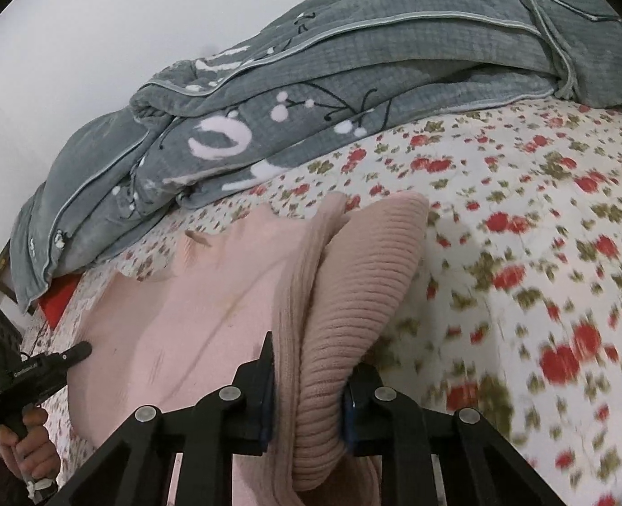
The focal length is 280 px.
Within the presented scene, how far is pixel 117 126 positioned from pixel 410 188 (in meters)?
0.566

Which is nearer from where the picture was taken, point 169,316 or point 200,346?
point 200,346

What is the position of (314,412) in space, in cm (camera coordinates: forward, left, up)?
(7.9, -0.1, -5.1)

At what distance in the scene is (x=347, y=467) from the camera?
0.280 ft

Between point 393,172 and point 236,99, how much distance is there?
231 millimetres

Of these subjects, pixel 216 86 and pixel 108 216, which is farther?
pixel 108 216

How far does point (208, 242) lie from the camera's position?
0.919 ft

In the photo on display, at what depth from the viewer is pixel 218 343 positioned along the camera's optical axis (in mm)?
167

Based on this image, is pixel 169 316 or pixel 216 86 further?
pixel 216 86

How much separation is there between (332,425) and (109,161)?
0.572 metres

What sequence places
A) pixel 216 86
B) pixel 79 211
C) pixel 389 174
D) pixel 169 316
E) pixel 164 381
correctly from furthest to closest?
1. pixel 79 211
2. pixel 216 86
3. pixel 389 174
4. pixel 169 316
5. pixel 164 381

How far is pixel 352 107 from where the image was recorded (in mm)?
295

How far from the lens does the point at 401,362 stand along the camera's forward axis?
0.136 m

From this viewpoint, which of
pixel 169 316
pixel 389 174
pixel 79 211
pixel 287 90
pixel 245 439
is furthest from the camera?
pixel 79 211

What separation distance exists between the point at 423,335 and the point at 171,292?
224mm

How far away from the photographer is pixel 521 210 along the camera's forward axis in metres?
0.153

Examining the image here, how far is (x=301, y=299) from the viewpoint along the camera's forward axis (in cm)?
10.4

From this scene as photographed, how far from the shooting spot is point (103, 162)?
16.46 inches

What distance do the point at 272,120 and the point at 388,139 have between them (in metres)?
0.143

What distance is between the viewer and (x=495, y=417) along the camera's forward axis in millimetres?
89

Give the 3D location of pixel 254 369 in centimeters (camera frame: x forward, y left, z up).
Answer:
(8.9, 1.9, -4.0)

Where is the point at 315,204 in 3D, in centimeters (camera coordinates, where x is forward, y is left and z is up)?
(28.4, -0.4, 5.0)

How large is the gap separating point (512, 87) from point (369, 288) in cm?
32.5
